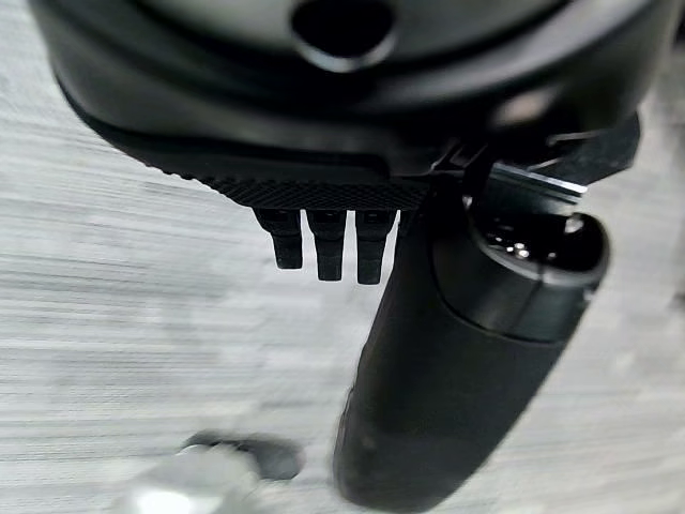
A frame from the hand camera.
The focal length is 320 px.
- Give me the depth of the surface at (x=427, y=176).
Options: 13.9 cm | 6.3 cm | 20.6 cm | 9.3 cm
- 6.3 cm
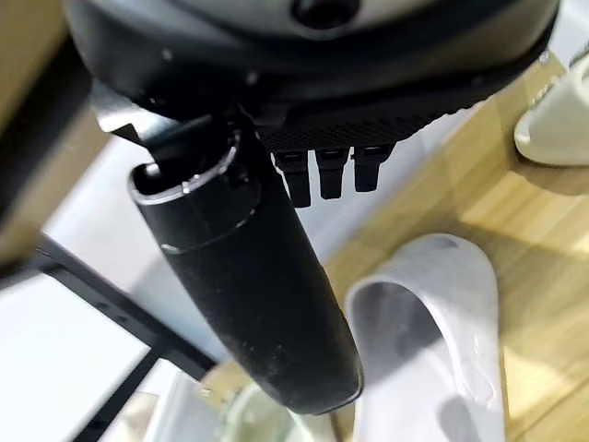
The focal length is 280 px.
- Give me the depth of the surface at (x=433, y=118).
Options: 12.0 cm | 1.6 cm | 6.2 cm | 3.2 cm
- 6.2 cm
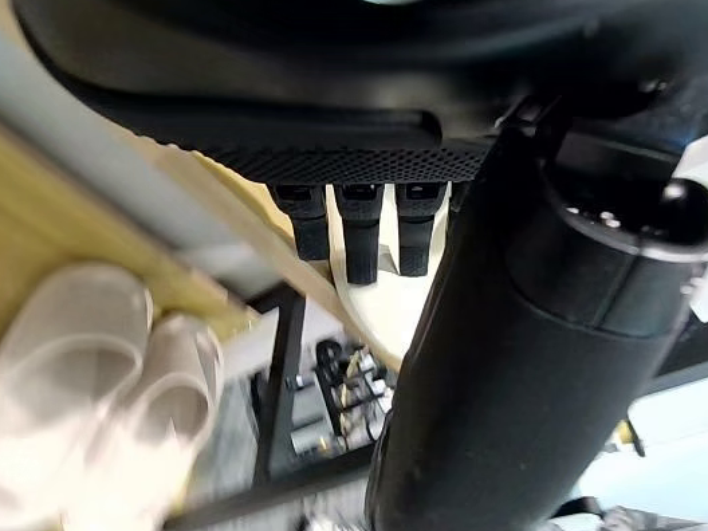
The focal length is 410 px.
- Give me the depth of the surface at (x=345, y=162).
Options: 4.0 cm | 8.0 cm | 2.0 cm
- 8.0 cm
